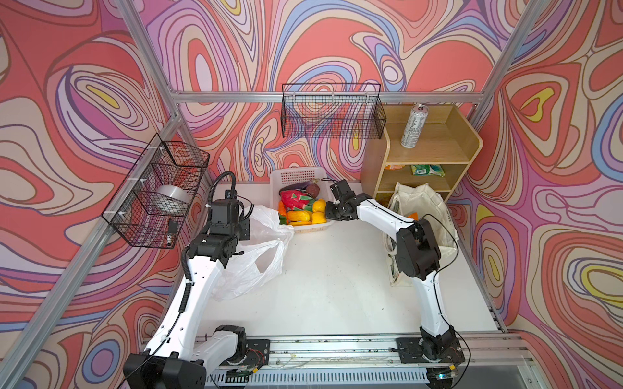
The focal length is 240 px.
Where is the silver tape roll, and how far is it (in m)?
(176, 192), 0.749 m
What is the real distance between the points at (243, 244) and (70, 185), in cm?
41.9
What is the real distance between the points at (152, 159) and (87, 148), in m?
0.18
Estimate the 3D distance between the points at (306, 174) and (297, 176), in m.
0.05
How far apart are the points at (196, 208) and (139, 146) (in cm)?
42.0
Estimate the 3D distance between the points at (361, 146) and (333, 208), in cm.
40.1
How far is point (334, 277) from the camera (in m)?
0.91
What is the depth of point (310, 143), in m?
1.12
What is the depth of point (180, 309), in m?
0.42
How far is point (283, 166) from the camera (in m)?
1.21
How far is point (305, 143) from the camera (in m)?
1.12
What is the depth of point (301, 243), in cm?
100.6
